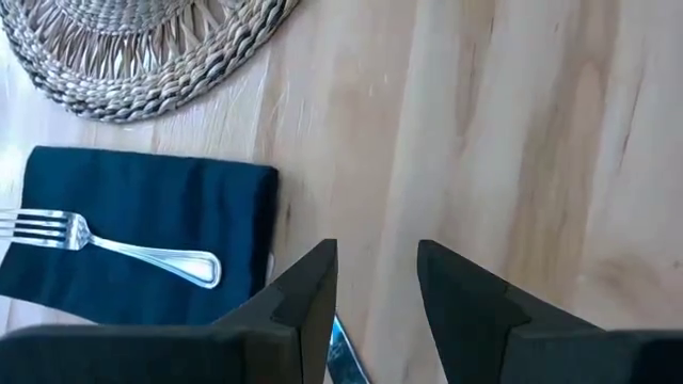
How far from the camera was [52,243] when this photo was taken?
0.256 m

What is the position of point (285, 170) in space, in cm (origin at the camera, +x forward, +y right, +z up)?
(20.5, -3.4, 1.5)

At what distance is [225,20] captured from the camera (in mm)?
225

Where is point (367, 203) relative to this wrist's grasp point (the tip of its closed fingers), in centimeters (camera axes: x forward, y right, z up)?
(7.7, 0.3, 1.5)

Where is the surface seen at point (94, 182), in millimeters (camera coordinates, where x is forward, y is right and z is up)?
(250, -182, 9)

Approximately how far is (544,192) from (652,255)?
0.048 metres

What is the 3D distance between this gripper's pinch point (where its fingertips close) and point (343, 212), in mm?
83

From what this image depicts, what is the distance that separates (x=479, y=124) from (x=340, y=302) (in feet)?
0.384

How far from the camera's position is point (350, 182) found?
0.626 feet

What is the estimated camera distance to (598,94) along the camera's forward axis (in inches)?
6.04

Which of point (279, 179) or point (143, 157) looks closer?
point (279, 179)

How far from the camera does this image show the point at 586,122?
15.4 cm

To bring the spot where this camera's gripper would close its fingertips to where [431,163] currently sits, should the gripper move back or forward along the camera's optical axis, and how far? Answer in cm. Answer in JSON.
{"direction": "forward", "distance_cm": 6.7}

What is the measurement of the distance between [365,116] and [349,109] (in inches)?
0.42

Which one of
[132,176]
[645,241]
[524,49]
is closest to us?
[645,241]

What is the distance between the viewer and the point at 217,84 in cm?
22.8

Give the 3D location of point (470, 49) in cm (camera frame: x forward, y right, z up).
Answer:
(17.4, 6.4, 7.4)

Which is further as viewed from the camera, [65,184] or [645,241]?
[65,184]

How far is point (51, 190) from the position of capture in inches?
10.33

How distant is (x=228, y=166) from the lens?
0.210m

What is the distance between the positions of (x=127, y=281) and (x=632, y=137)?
293mm

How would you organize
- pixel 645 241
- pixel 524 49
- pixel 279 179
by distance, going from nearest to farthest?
1. pixel 645 241
2. pixel 524 49
3. pixel 279 179

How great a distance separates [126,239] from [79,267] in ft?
0.164

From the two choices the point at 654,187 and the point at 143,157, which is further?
the point at 143,157

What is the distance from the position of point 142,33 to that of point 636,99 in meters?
0.306

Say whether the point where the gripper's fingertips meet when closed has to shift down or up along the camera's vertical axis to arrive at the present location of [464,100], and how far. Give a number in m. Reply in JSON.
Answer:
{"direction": "up", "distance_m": 0.067}

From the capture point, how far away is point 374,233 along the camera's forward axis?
184mm
